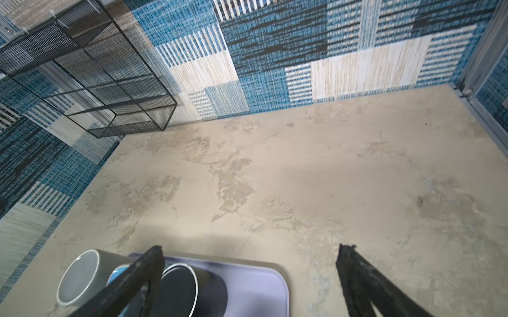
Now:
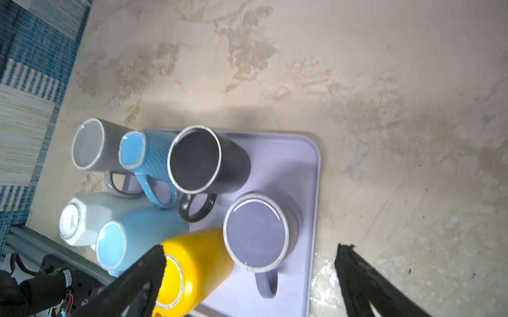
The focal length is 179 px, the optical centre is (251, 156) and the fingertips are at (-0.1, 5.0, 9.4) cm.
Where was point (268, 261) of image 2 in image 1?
out of view
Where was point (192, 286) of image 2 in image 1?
out of view
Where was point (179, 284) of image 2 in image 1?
out of view
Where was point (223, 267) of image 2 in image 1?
out of view
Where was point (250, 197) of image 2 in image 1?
out of view
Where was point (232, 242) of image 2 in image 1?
out of view
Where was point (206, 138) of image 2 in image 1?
[187, 277]
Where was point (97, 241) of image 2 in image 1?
out of view
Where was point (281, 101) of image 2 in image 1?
[256, 233]
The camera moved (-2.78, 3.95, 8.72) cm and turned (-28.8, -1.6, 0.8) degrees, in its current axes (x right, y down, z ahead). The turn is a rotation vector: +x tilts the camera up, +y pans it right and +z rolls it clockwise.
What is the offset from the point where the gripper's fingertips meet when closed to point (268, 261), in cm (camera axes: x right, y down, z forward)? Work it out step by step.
Match in image 1: out of view, so can't triangulate
Estimated depth ≈ 18.2 cm
Right of the camera ≈ 1.7 cm
Down from the camera ≈ 10.0 cm
From the fingertips = (right, down, depth) - fingertips = (1.7, 10.0, 18.2) - (-0.1, 5.0, 9.4) = (1.8, 5.0, 8.8) cm
Between the fingers? no
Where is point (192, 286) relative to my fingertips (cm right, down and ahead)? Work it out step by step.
Match in image 1: out of view, so can't triangulate
Estimated depth ≈ 19.3 cm
Right of the camera ≈ -6.3 cm
Down from the camera ≈ 13.2 cm
From the fingertips = (right, down, depth) - fingertips = (-6.3, 13.2, 19.3) - (-0.1, 5.0, 9.4) = (-6.2, 8.2, 9.9) cm
Between the fingers? no
